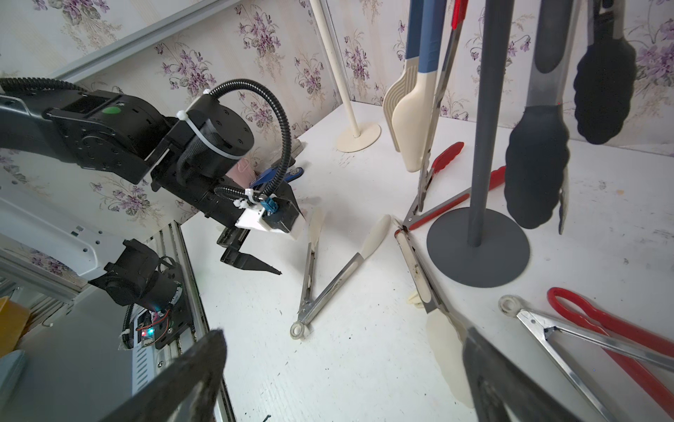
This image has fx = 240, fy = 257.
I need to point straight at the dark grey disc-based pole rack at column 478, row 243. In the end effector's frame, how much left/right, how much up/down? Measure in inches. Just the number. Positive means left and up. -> -8.3, -4.6
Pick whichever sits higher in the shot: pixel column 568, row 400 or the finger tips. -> the finger tips
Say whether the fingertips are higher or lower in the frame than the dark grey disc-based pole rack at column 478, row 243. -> lower
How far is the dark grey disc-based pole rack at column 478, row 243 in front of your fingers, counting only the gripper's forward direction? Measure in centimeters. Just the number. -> 24.1
